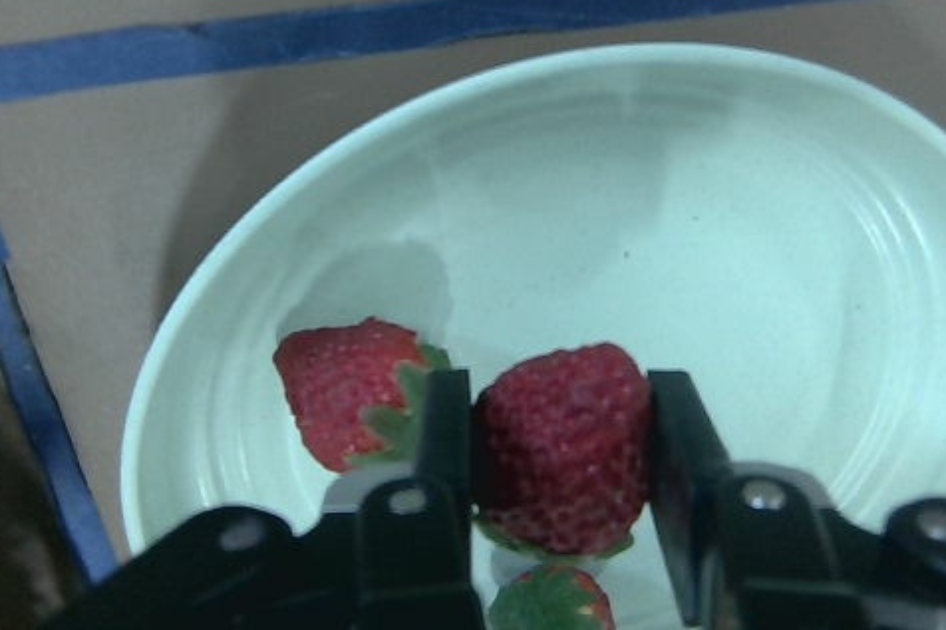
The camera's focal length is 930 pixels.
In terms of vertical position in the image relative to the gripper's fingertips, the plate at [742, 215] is further up.
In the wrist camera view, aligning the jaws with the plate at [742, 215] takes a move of 3.9cm to the right and 2.7cm up.
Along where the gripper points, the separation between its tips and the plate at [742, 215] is 4.1cm.
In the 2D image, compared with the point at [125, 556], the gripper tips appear higher.
